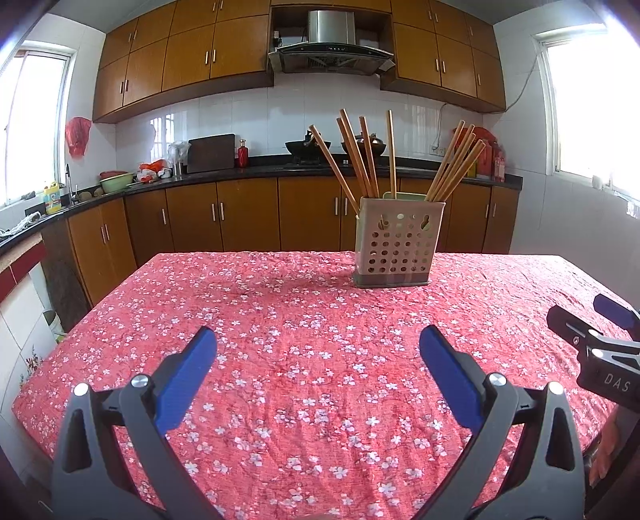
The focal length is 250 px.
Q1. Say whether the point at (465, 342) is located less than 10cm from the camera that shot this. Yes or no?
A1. No.

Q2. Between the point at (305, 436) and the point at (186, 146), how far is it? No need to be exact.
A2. 213cm.

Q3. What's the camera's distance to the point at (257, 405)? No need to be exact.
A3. 19cm.

